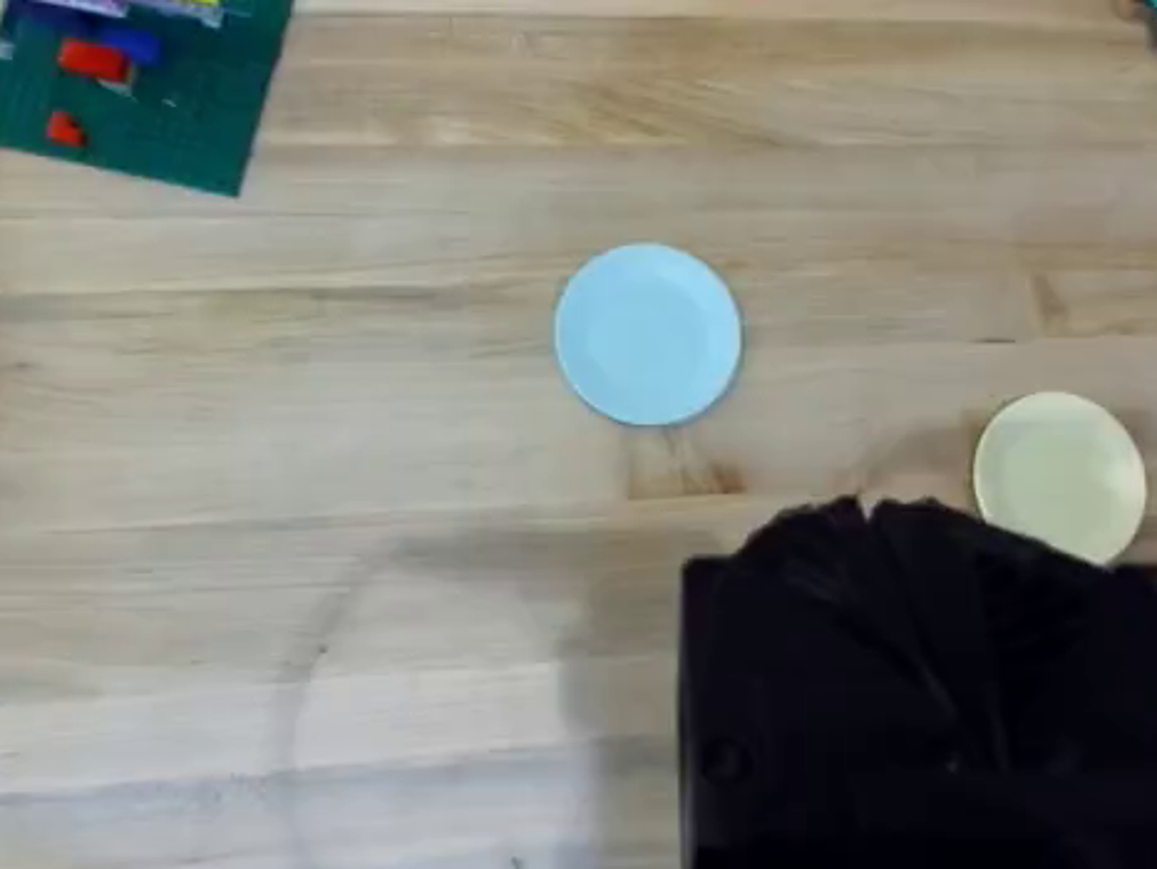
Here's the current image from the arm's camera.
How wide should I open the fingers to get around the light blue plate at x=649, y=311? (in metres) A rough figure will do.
Something like 0.11 metres.
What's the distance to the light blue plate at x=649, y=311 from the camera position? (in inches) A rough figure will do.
Around 22 inches.
